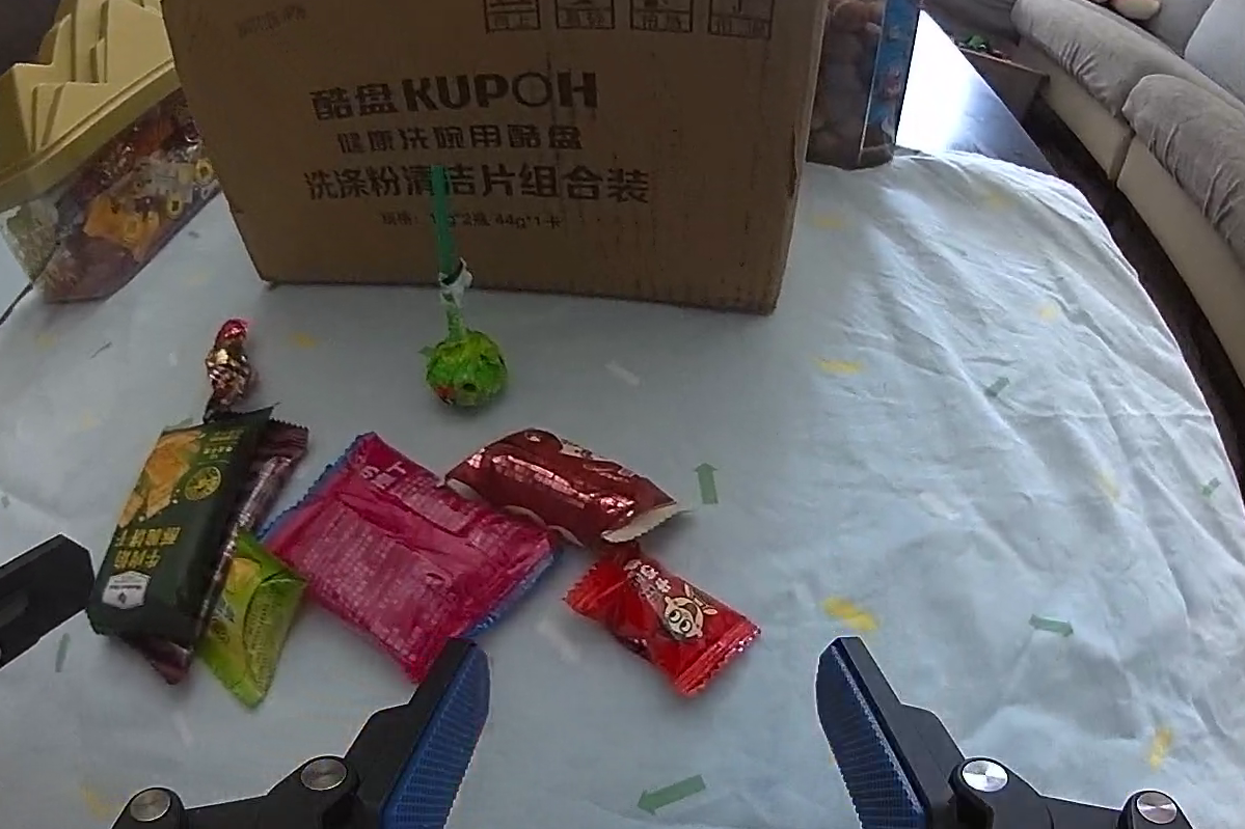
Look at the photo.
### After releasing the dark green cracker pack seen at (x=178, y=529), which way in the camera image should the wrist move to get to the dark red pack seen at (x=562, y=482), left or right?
Right

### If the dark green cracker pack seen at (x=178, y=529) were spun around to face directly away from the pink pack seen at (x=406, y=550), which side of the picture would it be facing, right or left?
Left

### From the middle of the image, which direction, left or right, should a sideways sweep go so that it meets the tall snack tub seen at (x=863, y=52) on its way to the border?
Right

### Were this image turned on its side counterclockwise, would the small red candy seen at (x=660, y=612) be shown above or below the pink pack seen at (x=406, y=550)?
Above

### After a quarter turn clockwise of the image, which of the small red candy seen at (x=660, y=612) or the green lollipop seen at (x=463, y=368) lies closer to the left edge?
The small red candy

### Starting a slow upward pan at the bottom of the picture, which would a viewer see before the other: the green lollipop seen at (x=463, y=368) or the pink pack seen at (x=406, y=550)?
The pink pack

